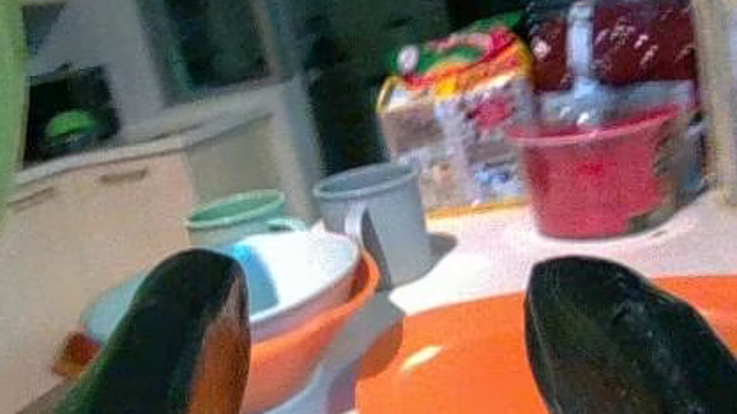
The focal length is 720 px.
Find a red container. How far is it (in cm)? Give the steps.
Location: (600, 183)
Edge pixels: (528, 187), (677, 167)
Size in the image = √((677 − 528)² + (187 − 167)²) = 150 px
Real size ≈ 10.6 cm
Distance from the camera = focal length × real size / size in the image = 720 × 10.6 / 150 = 50.9 cm
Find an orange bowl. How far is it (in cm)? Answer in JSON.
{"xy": [285, 360], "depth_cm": 33.8}
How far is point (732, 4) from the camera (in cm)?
46.2
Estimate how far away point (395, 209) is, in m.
0.517
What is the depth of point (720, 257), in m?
0.453
